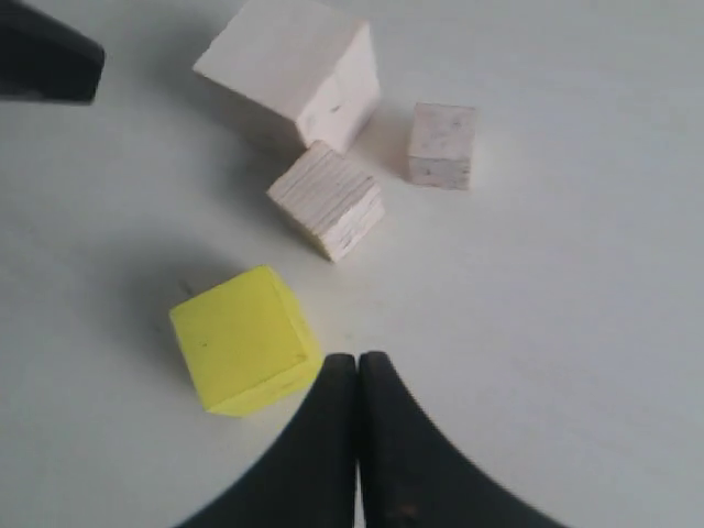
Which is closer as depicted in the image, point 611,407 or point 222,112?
point 611,407

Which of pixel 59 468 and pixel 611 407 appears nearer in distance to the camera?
pixel 611 407

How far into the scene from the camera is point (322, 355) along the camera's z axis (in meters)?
0.339

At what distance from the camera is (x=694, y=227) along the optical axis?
333 millimetres

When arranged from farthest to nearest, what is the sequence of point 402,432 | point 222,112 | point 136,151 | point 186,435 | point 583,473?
point 136,151, point 222,112, point 186,435, point 583,473, point 402,432

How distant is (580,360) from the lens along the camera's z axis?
1.034ft

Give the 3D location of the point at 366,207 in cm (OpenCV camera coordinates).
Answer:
(1.0, -2.1, 33.4)

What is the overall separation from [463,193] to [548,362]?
0.120 meters

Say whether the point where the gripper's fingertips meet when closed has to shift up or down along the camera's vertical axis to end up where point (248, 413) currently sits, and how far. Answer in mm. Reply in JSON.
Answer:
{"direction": "down", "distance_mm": 68}

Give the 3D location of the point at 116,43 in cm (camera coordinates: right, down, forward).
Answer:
(-19.6, -16.6, 45.8)

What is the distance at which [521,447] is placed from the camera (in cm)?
30.4

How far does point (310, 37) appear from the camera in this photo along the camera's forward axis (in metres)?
0.329

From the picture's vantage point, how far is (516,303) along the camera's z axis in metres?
0.333

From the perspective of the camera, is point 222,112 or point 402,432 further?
point 222,112

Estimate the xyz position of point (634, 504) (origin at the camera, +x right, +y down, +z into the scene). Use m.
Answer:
(0.148, 0.137, 0.286)

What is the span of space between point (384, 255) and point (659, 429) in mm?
182

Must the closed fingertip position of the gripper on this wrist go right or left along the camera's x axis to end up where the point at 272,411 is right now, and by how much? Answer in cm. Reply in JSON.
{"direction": "left", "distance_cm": 4.9}

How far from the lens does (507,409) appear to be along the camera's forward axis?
0.312 m

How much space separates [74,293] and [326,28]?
0.818ft

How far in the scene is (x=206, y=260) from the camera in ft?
1.237

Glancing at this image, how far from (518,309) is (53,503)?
0.308 meters

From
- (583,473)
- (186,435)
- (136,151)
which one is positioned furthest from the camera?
(136,151)

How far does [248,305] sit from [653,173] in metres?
0.267

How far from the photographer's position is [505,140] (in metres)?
0.374

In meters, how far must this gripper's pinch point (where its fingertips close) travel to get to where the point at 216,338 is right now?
0.186

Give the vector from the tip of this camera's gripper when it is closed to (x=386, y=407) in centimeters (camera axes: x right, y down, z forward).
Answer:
(0.5, -0.6, -2.9)

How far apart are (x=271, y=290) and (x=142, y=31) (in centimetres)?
29.2
